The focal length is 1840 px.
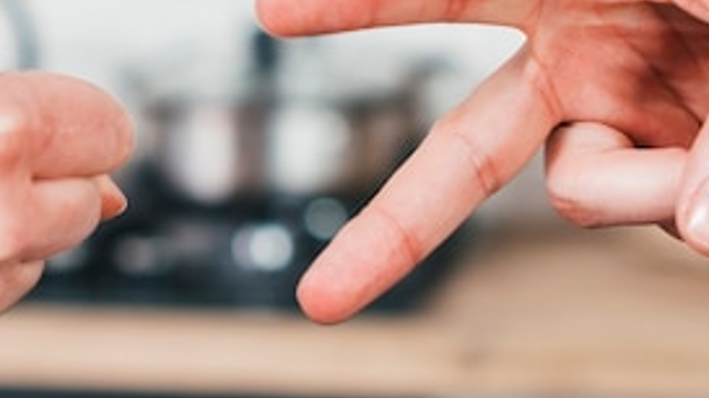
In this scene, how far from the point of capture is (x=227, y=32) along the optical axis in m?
2.28

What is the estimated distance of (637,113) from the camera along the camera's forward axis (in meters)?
0.98

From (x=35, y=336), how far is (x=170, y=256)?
0.57 feet

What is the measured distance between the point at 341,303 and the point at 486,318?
2.95ft

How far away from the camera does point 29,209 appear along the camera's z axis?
0.84 meters

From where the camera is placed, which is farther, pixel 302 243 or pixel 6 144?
pixel 302 243

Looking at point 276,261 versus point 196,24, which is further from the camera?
point 196,24

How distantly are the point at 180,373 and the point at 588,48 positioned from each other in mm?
796

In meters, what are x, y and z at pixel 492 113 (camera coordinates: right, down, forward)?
(0.07, -0.04, 0.95)

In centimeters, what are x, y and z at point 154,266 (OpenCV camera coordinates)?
(-20, 7, 181)

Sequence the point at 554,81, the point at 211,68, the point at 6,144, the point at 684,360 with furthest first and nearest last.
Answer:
the point at 211,68
the point at 684,360
the point at 554,81
the point at 6,144

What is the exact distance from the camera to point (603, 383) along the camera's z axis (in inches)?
64.3

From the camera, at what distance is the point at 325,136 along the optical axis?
1.81 meters

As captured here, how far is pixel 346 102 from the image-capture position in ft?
5.98

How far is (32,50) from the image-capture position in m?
2.15

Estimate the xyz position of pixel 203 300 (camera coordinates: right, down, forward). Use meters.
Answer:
(-0.14, 0.10, 1.76)

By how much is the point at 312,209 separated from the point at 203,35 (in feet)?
1.79

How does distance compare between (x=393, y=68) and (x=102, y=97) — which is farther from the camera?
(x=393, y=68)

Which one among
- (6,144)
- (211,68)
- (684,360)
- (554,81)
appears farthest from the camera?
(211,68)

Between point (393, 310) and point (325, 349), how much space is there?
85 mm

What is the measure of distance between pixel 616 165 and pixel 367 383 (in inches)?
30.7

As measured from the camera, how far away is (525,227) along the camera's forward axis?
7.41 ft

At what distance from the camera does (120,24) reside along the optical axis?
7.52ft
